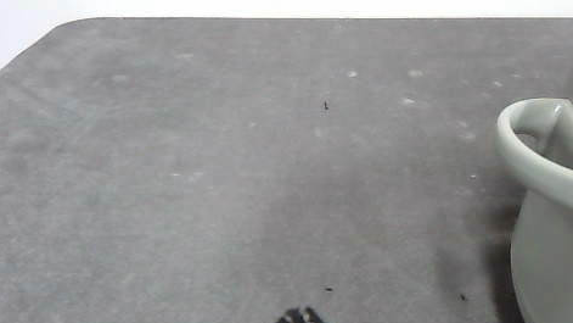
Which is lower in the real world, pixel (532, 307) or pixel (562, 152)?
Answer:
Pixel (532, 307).
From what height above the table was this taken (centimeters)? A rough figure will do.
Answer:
Around 21cm.
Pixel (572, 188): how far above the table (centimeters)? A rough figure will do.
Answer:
Around 12cm.
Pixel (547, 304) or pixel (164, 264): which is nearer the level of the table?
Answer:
Pixel (164, 264).
